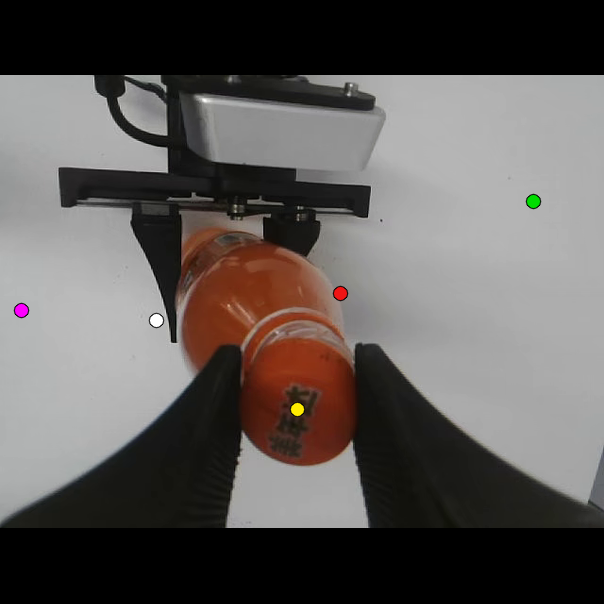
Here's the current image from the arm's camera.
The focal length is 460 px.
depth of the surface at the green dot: 39.5 centimetres.
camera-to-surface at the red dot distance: 36.6 centimetres.
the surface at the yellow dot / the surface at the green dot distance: 36.5 centimetres.
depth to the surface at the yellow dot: 10.4 centimetres.
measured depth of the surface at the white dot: 33.5 centimetres.
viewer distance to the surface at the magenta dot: 31.4 centimetres.
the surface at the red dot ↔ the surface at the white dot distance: 14.0 centimetres.
